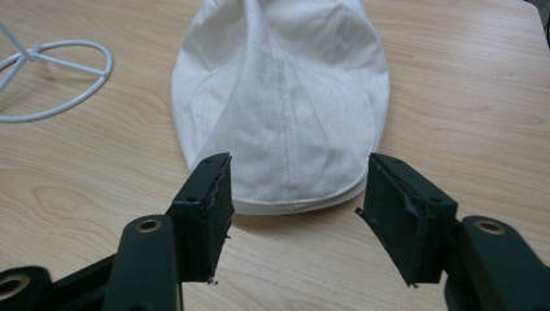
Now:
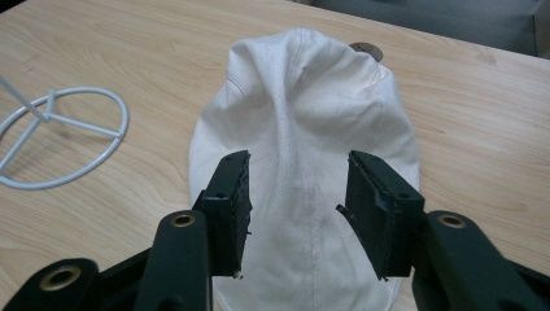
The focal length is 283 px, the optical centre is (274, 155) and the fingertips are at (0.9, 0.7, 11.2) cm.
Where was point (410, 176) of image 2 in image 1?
[381, 85]
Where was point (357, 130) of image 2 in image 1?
[326, 34]
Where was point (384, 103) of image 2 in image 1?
[349, 6]
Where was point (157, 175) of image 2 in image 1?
[142, 104]
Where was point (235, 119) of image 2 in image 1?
[213, 36]
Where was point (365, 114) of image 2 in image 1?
[331, 17]
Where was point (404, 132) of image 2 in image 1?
[371, 41]
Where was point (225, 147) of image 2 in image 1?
[205, 70]
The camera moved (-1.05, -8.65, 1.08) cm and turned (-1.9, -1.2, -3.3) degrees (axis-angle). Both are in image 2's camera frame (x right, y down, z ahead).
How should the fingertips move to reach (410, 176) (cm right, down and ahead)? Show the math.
Match in image 1: (381, 85)
Lens distortion: small
Corrected for the turn = (381, 85) rotated by (1.9, 1.2, 3.3) degrees = (393, 81)
Shift in y = 81 - 176 = -95 px
Pixels from centre = 81 - 155 = -74 px
Depth = (focal length * move down - pixels from centre * move ahead) / shift = (283 * (-8.65) - (-74) * 1.08) / (-95) = (-2447.95 - (-79.92)) / (-95) = -2368.03 / (-95) = 24.9 cm
Right of the camera = (x - centre x) * depth / focal length = (410 - 274) * 24.9 / 283 = 12.0 cm
Down from the camera = (y - centre y) * depth / focal length = (176 - 155) * 24.9 / 283 = 1.8 cm
Offset = (right, down, depth) - fingertips = (12.0, 1.8, 24.9) - (0.9, 0.7, 11.2) = (11.1, 1.1, 13.7) cm
Would closing now pinch that exact spot? no
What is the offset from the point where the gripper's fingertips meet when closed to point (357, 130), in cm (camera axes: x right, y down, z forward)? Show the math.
Match in image 1: (326, 34)
Lens distortion: small
Corrected for the turn = (326, 34) rotated by (1.9, 1.2, 3.3) degrees = (340, 26)
Shift in y = 26 - 130 = -104 px
Pixels from centre = 26 - 155 = -129 px
Depth = (focal length * move down - pixels from centre * move ahead) / shift = (283 * (-8.65) - (-129) * 1.08) / (-104) = (-2447.95 - (-139.32)) / (-104) = -2308.63 / (-104) = 22.2 cm
Right of the camera = (x - centre x) * depth / focal length = (357 - 274) * 22.2 / 283 = 6.5 cm
Down from the camera = (y - centre y) * depth / focal length = (130 - 155) * 22.2 / 283 = -2.0 cm
Offset = (right, down, depth) - fingertips = (6.5, -2.0, 22.2) - (0.9, 0.7, 11.2) = (5.6, -2.7, 11.0) cm
Would closing now pinch that exact spot? no
